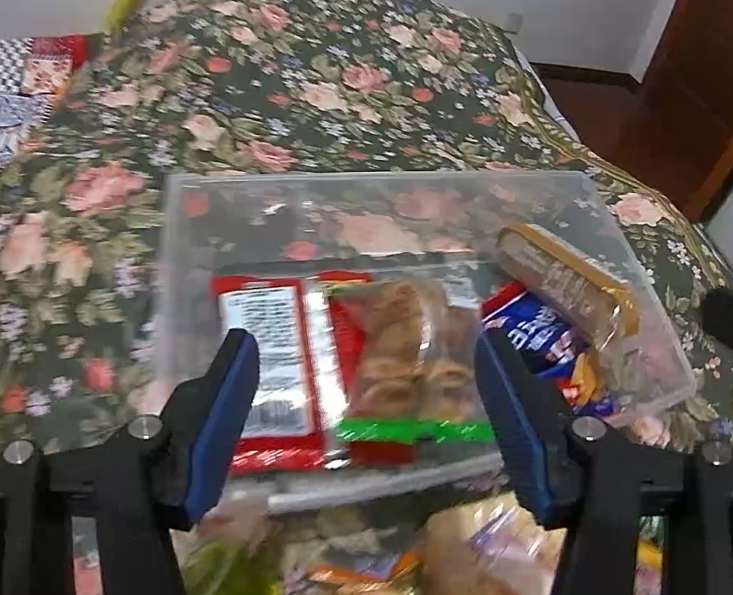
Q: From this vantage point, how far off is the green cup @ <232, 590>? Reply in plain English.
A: 15.2cm from the camera.
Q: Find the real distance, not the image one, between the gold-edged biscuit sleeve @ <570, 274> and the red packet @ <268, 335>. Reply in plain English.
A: They're about 16.5cm apart.
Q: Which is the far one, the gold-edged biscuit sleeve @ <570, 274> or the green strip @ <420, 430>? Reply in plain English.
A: The farther one is the gold-edged biscuit sleeve.
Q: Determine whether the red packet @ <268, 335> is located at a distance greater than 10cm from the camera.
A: yes
